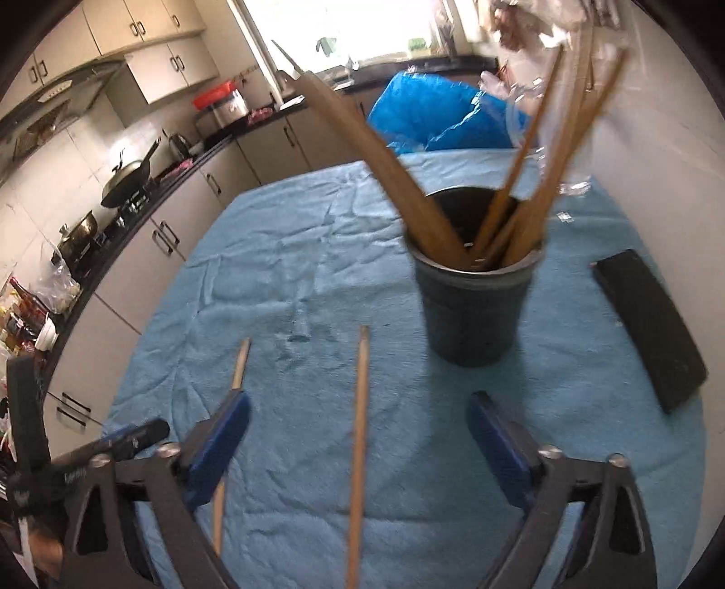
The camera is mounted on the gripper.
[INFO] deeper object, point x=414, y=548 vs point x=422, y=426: Point x=422, y=426
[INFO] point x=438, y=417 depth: 17.6 centimetres
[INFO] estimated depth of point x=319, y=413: 20.4 centimetres
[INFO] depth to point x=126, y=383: 30.0 centimetres
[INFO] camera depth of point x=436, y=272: 12.6 centimetres
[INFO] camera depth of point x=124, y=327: 76.4 centimetres
